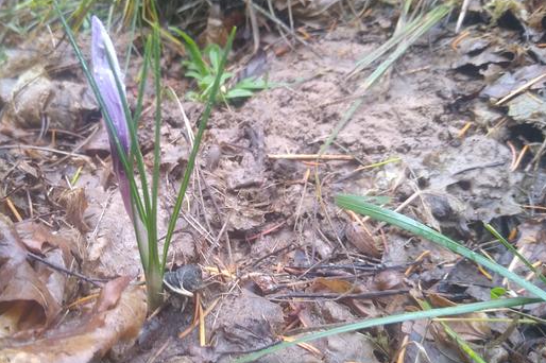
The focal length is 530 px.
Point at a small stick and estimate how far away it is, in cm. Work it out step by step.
Location: (309, 156)
Opposite edges: (266, 155), (355, 157)
Apparent size = √((355 − 266)² + (157 − 155)²) = 89 px
Real size ≈ 5.6 cm
Depth = focal length × real size ÷ apparent size = 530 × 5.6 ÷ 89 = 33.3 cm
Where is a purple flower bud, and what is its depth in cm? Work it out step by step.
Location: (112, 101)
Opposite edges: (95, 16), (135, 222)
Apparent size = √((135 − 95)² + (222 − 16)²) = 210 px
Real size ≈ 9.0 cm
Depth = focal length × real size ÷ apparent size = 530 × 9.0 ÷ 210 = 22.7 cm
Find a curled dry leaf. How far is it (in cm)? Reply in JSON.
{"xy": [54, 347], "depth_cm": 20.2}
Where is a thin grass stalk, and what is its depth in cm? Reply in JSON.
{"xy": [394, 321], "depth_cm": 19.7}
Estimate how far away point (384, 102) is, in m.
0.35
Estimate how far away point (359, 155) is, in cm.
32.5
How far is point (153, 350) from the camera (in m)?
0.23
